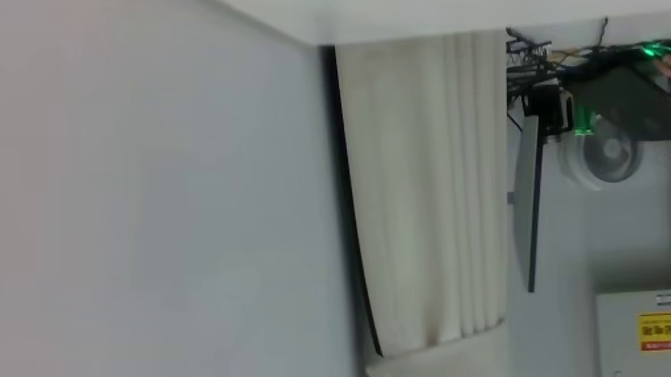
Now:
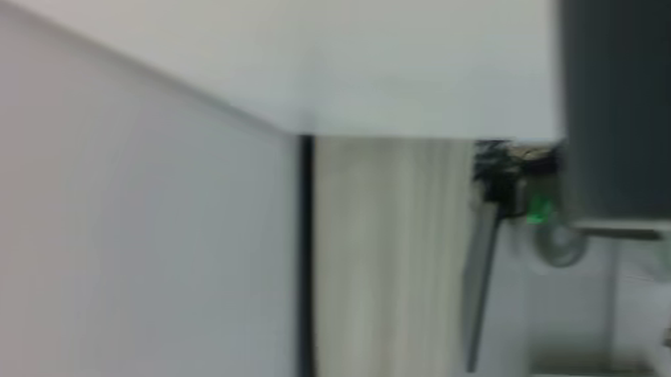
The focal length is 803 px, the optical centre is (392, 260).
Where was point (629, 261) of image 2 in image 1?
out of view
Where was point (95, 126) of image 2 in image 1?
[94, 32]
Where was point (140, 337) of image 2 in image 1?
[176, 257]
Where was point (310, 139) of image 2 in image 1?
[332, 52]
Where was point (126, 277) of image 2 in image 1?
[151, 194]
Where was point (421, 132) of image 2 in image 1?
[446, 28]
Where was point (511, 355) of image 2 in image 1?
[573, 277]
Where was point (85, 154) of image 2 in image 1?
[86, 62]
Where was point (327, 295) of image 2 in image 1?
[370, 217]
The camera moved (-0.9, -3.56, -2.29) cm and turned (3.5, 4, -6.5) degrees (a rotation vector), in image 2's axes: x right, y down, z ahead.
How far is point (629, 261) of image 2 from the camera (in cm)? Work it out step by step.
In image 1: out of view, so can't triangulate
Depth by eye ≈ 232.6 cm
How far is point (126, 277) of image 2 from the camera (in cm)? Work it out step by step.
In image 1: (151, 194)
Lens distortion: small
Corrected for the turn = (151, 194) rotated by (-3.5, -4, 6.5) degrees = (96, 212)
Parallax in y = 212 − 277 = -65 px
Pixels from centre = 212 − 260 = -48 px
Depth = (focal length × move down − pixels from centre × move ahead) / parallax = (803 × (-3.56) − (-48) × (-2.29)) / (-65) = (-2858.68 − 109.92) / (-65) = -2968.6 / (-65) = 45.7 cm
